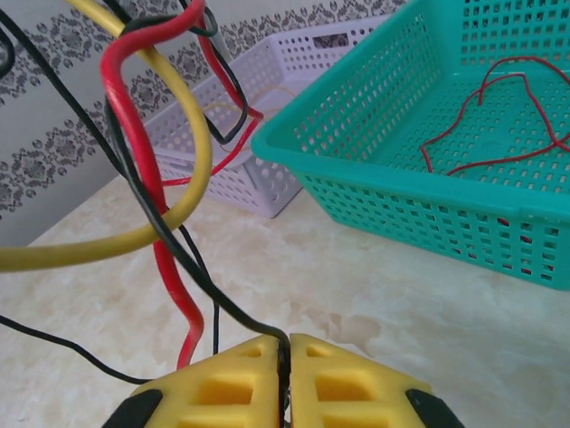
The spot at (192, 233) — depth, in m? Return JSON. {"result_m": 0.407}
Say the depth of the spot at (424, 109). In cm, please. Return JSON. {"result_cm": 41.6}
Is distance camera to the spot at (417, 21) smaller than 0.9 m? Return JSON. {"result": true}
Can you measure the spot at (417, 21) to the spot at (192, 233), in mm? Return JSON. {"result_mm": 356}
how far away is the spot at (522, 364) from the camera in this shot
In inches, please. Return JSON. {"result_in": 7.9}
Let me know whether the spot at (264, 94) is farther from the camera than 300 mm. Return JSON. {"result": true}
